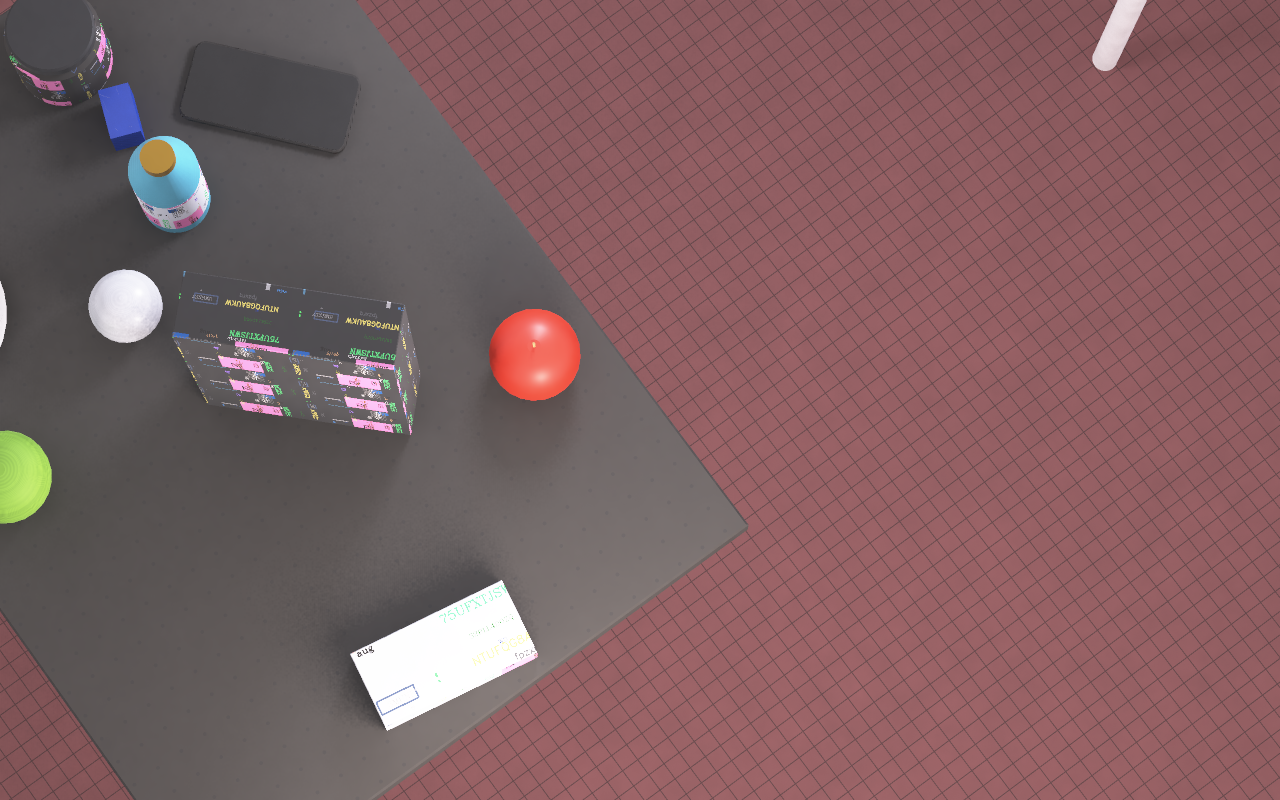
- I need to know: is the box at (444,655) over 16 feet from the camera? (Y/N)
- N
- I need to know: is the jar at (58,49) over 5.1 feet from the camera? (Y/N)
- Y
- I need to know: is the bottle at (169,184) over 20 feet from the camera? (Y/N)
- N
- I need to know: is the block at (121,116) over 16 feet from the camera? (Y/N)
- N
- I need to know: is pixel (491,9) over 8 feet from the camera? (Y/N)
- Y
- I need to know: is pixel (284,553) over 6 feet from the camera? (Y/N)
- Y
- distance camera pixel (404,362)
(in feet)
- 10.5 feet
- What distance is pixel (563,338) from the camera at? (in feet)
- 11.0 feet
